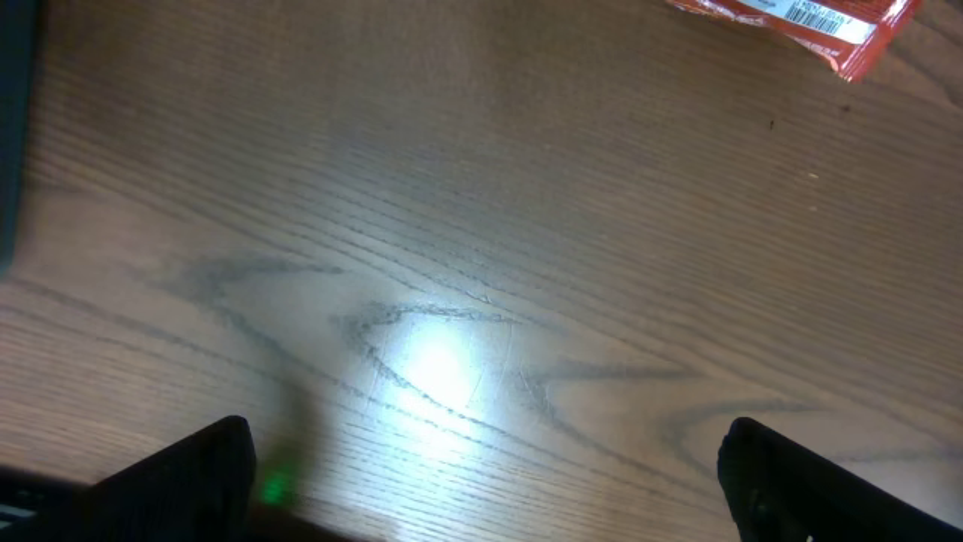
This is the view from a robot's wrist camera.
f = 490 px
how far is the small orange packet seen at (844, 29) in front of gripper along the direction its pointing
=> Approx. 17.9 centimetres.
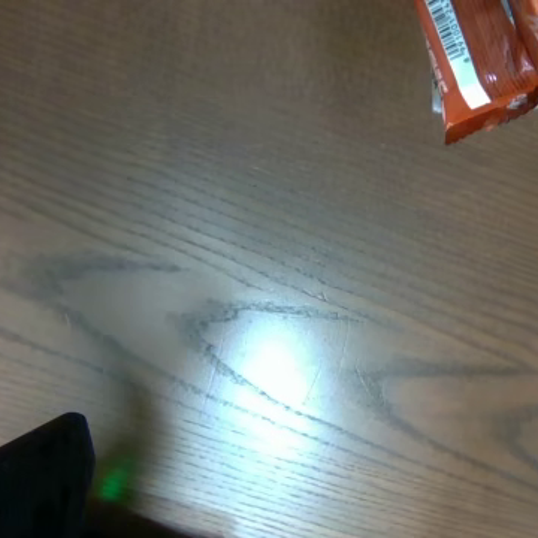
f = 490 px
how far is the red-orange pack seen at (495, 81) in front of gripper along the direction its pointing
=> Approx. 14.4 centimetres.
